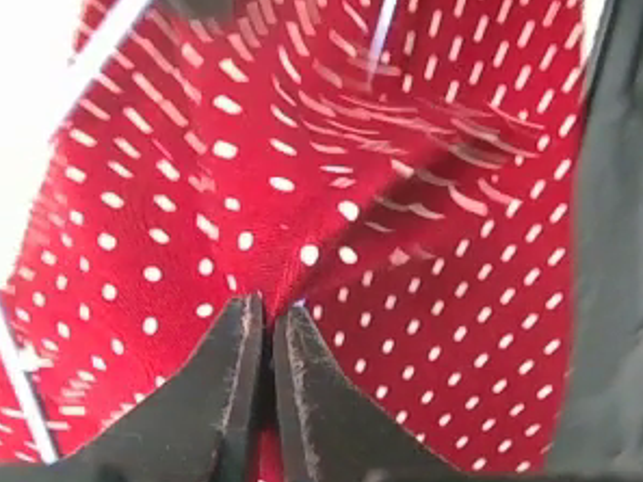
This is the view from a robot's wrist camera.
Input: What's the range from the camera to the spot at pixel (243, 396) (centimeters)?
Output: About 11 centimetres.
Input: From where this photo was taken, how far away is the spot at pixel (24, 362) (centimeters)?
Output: About 32 centimetres.
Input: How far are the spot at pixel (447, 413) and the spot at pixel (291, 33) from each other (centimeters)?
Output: About 15 centimetres.
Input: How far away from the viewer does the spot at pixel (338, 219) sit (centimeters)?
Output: About 31 centimetres.
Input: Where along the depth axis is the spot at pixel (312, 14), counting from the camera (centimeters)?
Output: About 32 centimetres.
